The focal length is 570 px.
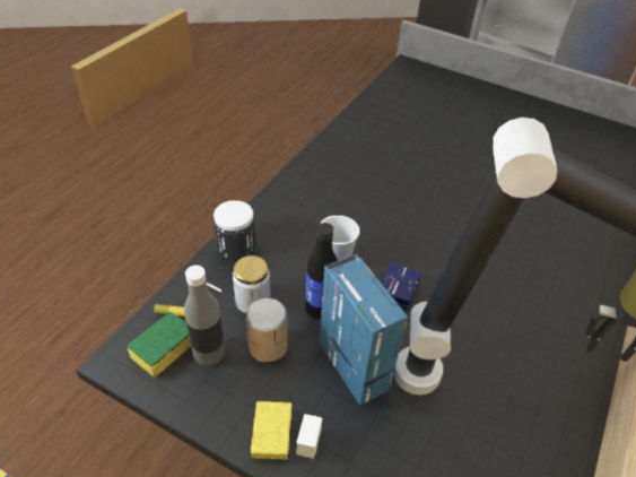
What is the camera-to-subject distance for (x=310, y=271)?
1.066 m

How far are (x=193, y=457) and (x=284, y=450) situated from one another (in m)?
0.835

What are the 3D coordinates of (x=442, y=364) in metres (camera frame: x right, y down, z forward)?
(0.233, 0.236, 1.052)

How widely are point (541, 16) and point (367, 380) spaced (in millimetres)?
1901

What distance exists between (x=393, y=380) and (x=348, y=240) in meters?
0.340

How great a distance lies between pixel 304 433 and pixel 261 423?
7.9 cm

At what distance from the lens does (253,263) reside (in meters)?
1.110

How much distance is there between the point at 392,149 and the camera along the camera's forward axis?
5.152 feet

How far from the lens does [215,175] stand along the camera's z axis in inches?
100.40

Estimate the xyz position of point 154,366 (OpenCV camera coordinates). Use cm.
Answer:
(-29.5, 23.2, 102.7)

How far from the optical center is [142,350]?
3.412 ft

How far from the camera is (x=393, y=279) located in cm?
119.6

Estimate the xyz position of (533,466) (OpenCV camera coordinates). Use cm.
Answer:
(36.9, 38.9, 95.2)

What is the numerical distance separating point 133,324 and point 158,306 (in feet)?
0.191

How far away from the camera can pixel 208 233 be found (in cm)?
229.5

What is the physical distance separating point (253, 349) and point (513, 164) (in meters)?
0.607

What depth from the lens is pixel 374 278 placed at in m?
0.935

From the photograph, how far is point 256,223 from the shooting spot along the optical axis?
134.4 cm
